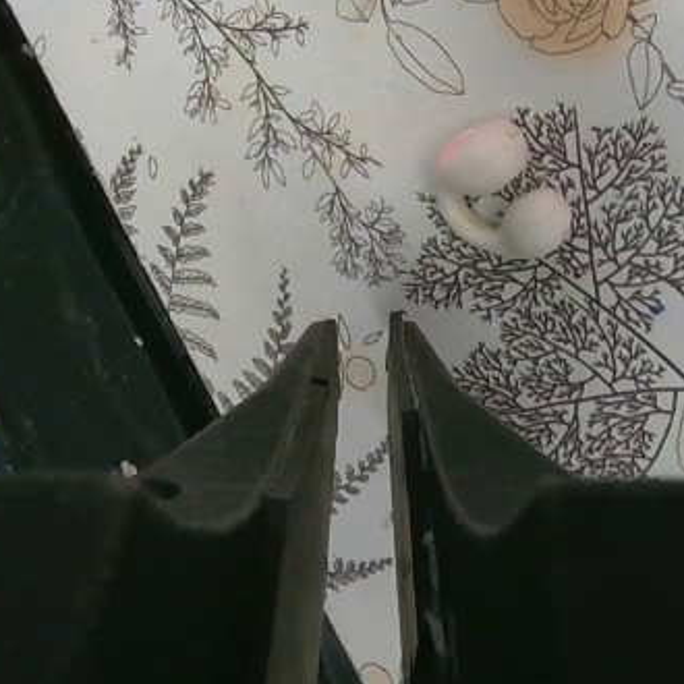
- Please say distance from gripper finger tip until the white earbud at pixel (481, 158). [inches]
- Around 1.6 inches, I'd say.
